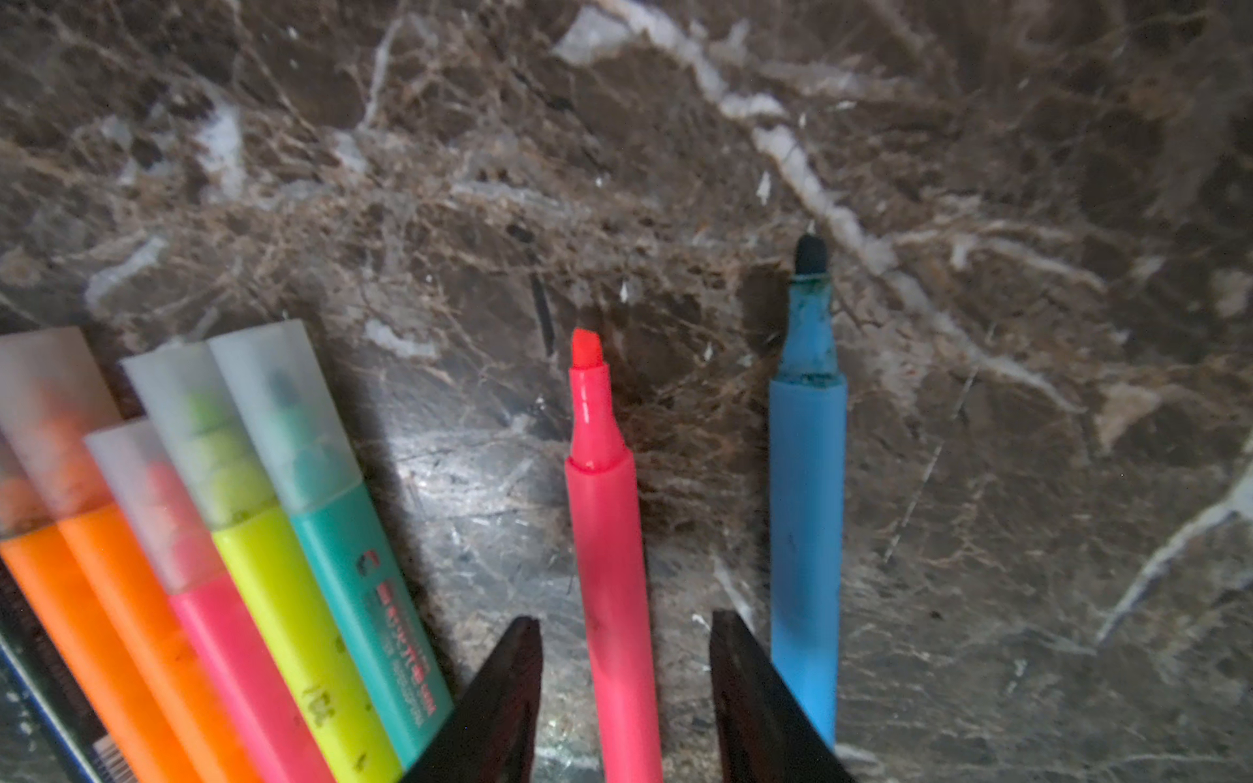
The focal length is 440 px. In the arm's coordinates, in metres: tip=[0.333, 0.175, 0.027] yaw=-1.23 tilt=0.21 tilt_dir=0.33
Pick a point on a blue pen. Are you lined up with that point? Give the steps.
Blue pen: at (807, 508)
Going straight down, the gripper lands at: (626, 635)
Gap right in the image: about 0.038 m
Gap up in the image: about 0.027 m
Image right, in the arm's axes = (cos(yaw), sin(yaw)) = (cos(-1.23), sin(-1.23)) = (0.334, -0.942)
Image up, in the arm's axes = (-sin(yaw), cos(yaw)) = (0.942, 0.334)
Move = gap right * image right + gap up * image up = 0.038 * (0.334, -0.942) + 0.027 * (0.942, 0.334) = (0.038, -0.027) m
Goal = tip + move = (0.333, 0.175) + (0.038, -0.027) = (0.371, 0.148) m
Distance to move = sqrt(0.038^2 + (-0.027)^2) = 0.047 m
Lined up (within 0.02 m)? 0.047 >= 0.02, so no
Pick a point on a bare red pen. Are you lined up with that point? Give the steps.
Bare red pen: at (607, 541)
Going straight down, the gripper lands at: (626, 635)
Gap right in the image: about -0.004 m
Gap up in the image: about 0.022 m
Image right, in the arm's axes = (cos(yaw), sin(yaw)) = (cos(-1.23), sin(-1.23)) = (0.334, -0.942)
Image up, in the arm's axes = (-sin(yaw), cos(yaw)) = (0.942, 0.334)
Move = gap right * image right + gap up * image up = -0.004 * (0.334, -0.942) + 0.022 * (0.942, 0.334) = (0.019, 0.011) m
Goal = tip + move = (0.333, 0.175) + (0.019, 0.011) = (0.352, 0.186) m
Distance to move = sqrt(0.019^2 + 0.011^2) = 0.022 m
Lined up (within 0.02 m)? 0.022 >= 0.02, so no
